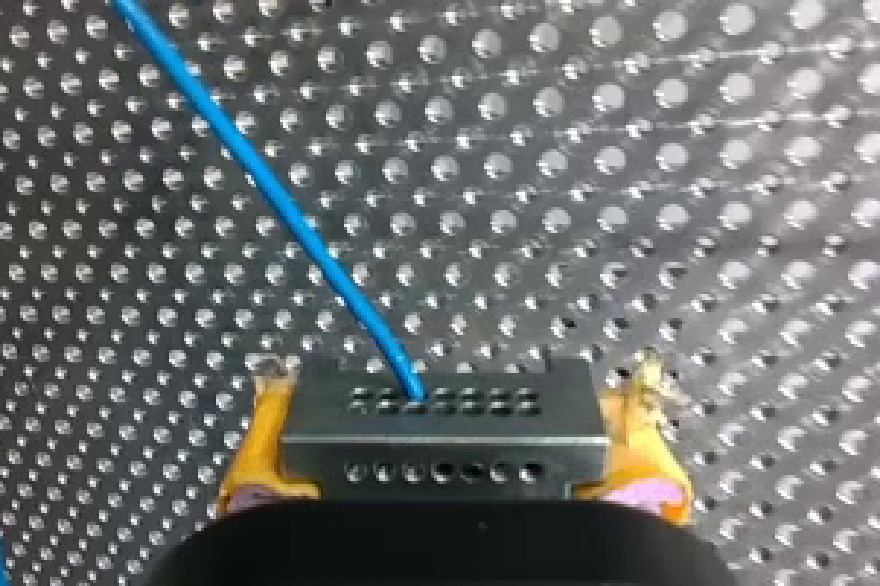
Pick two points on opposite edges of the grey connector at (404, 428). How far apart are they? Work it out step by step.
Actual size ≈ 4.3 cm
Endpoints: (284, 428), (604, 428)
Size in the image = 604 − 284 = 320 px
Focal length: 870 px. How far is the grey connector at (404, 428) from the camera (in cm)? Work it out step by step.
Depth = focal length × actual size / size in the image = 870 × 4.3 / 320 = 11.7 cm
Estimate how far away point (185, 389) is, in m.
0.402
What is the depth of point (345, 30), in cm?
30.9
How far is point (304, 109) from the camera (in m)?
0.326
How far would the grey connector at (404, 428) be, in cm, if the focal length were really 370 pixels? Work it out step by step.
Depth = focal length × actual size / size in the image = 370 × 4.3 / 320 = 5.0 cm
